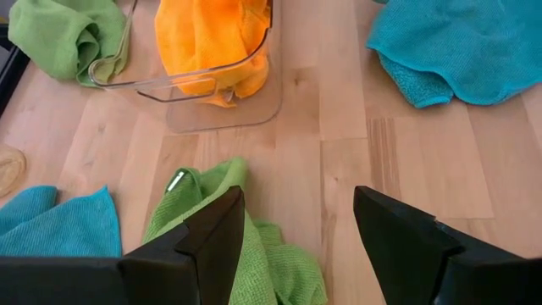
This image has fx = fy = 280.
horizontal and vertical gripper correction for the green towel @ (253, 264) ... Left 0.02 m / down 0.07 m.
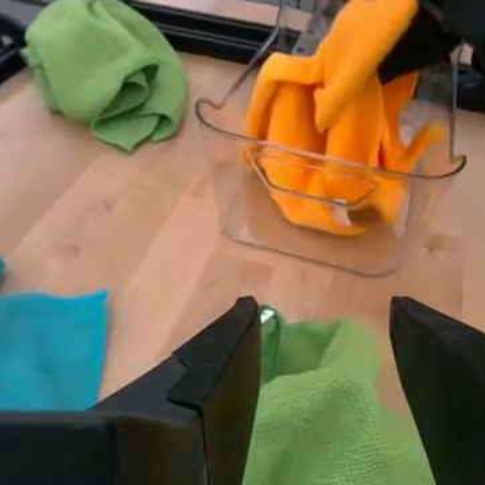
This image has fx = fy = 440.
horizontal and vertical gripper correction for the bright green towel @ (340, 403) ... Right 0.01 m / down 0.06 m.
